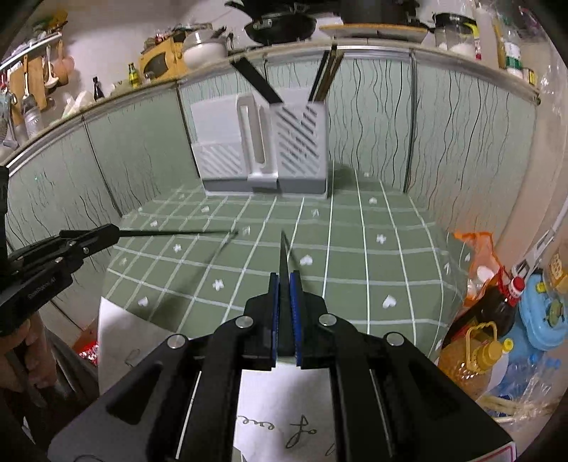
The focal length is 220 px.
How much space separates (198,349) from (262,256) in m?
0.21

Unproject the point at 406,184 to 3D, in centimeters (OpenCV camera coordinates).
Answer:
(38.1, -12.9, 58.1)

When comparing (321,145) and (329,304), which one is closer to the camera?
(329,304)

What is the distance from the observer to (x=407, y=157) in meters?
0.54

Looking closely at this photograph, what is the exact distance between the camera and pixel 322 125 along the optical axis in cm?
28.7

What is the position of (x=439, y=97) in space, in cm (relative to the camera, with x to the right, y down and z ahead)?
(41.2, -33.7, 38.2)

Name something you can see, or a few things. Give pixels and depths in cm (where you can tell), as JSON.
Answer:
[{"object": "oil bottle", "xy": [472, 355]}, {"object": "green checked tablecloth", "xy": [355, 277], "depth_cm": 23.3}]

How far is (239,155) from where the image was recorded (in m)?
0.35

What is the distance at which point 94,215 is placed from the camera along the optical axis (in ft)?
1.85

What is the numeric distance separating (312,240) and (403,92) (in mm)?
497

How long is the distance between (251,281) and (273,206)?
6.04 inches

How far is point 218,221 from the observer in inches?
13.63

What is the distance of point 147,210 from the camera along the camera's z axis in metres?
0.41

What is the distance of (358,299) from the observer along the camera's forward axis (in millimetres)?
211

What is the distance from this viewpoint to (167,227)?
351 millimetres

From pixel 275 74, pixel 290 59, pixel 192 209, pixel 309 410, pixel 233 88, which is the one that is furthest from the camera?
pixel 233 88

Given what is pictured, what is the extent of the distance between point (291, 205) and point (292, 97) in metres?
0.19

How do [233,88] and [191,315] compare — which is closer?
[191,315]
